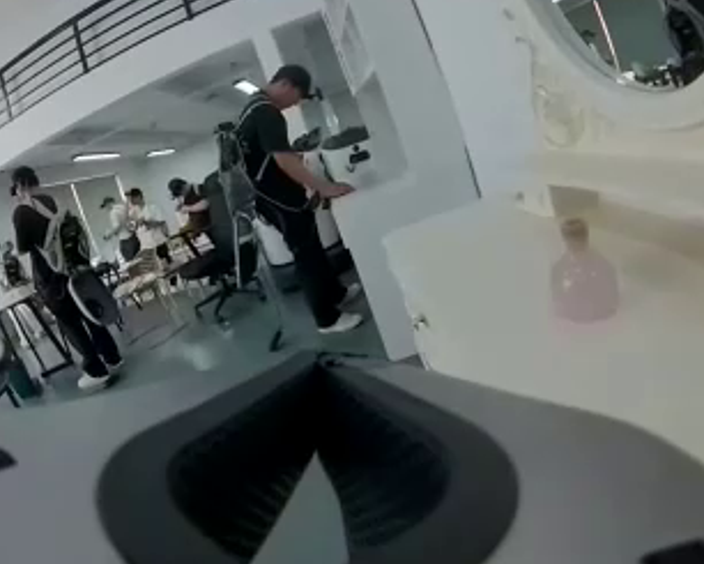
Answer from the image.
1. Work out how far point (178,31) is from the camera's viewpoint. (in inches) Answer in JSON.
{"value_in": 107.5}
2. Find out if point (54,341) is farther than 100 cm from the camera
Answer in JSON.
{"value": true}
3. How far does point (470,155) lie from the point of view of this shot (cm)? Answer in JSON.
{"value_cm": 131.4}
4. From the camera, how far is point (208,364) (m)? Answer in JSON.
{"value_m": 2.221}
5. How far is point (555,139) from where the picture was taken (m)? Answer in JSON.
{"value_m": 0.645}
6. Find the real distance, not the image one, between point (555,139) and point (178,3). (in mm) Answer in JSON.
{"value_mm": 4048}
